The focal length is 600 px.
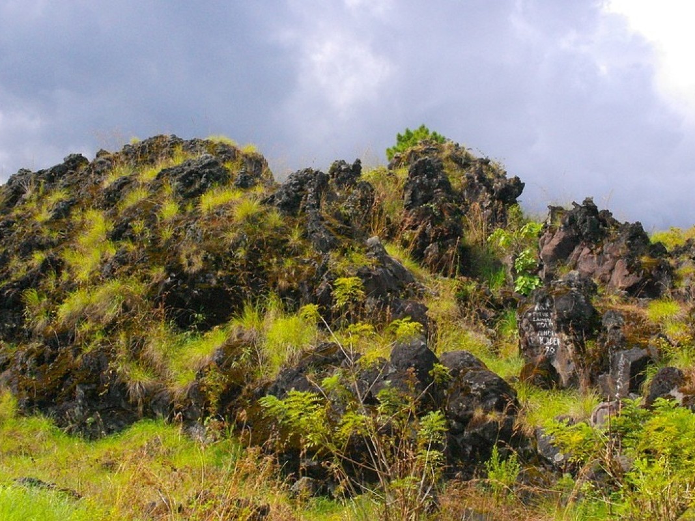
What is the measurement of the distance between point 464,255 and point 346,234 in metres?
3.32

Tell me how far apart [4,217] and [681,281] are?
14505mm

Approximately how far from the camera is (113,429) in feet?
29.4

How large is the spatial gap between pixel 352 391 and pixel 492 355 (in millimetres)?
3384

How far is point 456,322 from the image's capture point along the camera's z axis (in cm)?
1001

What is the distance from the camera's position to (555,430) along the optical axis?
15.2 ft

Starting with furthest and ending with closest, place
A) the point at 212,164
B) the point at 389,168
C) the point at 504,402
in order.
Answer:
the point at 389,168
the point at 212,164
the point at 504,402

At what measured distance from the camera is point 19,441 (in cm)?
866

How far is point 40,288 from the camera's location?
38.7 ft

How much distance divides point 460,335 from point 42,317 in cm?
749

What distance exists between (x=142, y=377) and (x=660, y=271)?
8802 mm

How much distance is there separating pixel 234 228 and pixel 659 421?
323 inches

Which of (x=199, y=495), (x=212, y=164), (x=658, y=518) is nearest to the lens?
(x=658, y=518)

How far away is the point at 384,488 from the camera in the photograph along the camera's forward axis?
4.29m

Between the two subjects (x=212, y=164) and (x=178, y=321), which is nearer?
(x=178, y=321)

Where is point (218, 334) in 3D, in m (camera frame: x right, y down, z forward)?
(-2.08, 1.19, 9.74)

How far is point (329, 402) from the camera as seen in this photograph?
5.15 m

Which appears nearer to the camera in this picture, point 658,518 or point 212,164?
point 658,518

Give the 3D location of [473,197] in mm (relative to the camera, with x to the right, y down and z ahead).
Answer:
(3208, -1596, 15215)

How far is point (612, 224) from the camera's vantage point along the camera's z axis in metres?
12.1

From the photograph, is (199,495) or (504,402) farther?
(504,402)

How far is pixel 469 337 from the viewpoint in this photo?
978cm

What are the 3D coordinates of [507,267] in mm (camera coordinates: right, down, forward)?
(3425, 146, 12851)
